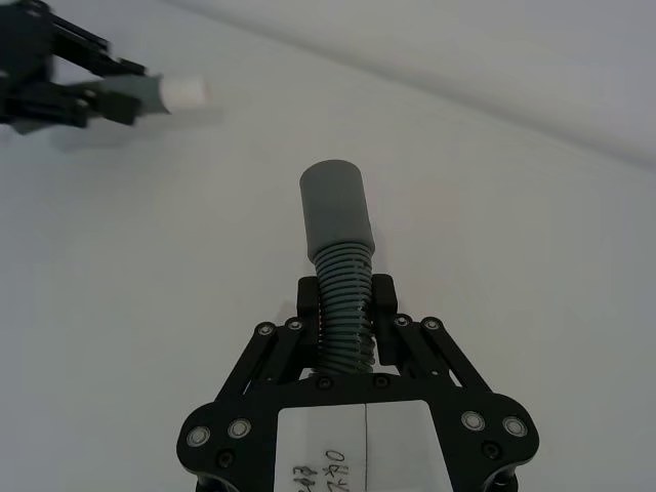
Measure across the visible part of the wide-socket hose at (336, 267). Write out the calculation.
Actual span ≈ 2.4 cm
Edge pixels: (315, 269), (371, 264)
Span in pixels = √((371 - 315)² + (269 - 264)²) = 56 px
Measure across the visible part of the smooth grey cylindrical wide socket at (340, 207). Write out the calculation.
Actual span ≈ 2.8 cm
Edge pixels: (304, 213), (366, 204)
Span in pixels = √((366 - 304)² + (213 - 204)²) = 63 px
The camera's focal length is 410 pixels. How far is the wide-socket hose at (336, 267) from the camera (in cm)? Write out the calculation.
Distance = focal length × actual span / span in pixels = 410 × 2.4 / 56 = 17.6 cm
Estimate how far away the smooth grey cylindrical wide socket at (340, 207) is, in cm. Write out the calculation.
Distance = focal length × actual span / span in pixels = 410 × 2.8 / 63 = 18.2 cm
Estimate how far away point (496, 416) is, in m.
0.111
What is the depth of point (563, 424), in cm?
19.6
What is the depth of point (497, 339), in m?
0.218
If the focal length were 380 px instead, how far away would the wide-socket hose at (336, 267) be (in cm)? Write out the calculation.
Distance = focal length × actual span / span in pixels = 380 × 2.4 / 56 = 16.3 cm
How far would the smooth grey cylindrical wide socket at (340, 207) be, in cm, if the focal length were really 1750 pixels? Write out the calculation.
Distance = focal length × actual span / span in pixels = 1750 × 2.8 / 63 = 77.8 cm
